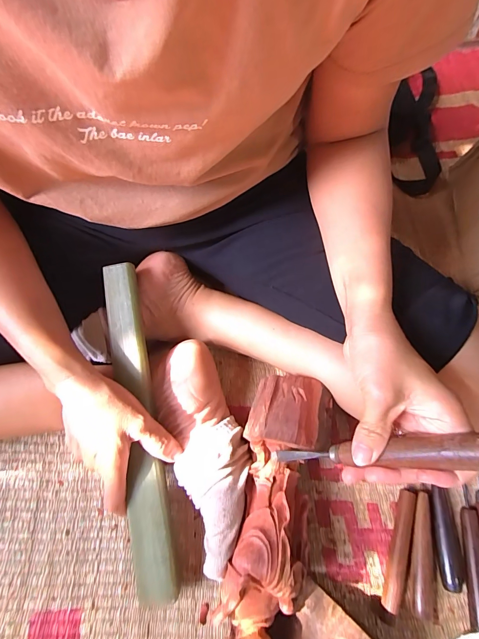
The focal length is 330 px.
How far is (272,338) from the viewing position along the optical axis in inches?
14.16

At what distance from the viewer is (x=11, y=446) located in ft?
1.199

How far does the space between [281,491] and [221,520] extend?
0.061 meters

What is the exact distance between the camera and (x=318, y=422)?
318mm

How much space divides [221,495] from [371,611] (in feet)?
0.637

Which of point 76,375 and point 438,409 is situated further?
point 76,375

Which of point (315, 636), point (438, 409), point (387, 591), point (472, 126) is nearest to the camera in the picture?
point (438, 409)

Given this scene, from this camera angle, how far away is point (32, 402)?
31.9cm

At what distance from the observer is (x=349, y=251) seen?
296 mm

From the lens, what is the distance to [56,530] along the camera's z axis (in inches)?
13.32

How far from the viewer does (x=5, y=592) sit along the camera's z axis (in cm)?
31.5

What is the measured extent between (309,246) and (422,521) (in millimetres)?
308

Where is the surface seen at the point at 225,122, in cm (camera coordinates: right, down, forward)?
(-0.9, -12.9, 21.5)

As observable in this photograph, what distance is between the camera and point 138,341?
33.4 centimetres

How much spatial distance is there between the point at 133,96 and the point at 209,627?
1.430 feet

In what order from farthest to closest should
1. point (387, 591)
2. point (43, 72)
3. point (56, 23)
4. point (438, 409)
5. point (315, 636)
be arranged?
point (387, 591), point (315, 636), point (438, 409), point (43, 72), point (56, 23)

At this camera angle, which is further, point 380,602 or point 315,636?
point 380,602

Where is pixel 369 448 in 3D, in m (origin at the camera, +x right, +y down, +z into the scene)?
(0.096, 0.095, 0.241)

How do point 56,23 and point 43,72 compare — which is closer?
point 56,23

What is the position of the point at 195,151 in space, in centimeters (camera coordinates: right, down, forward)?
(-3.2, -12.3, 24.1)

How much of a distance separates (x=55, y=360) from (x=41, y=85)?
198 mm

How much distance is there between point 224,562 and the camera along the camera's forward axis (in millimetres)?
286

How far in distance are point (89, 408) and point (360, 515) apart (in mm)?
302
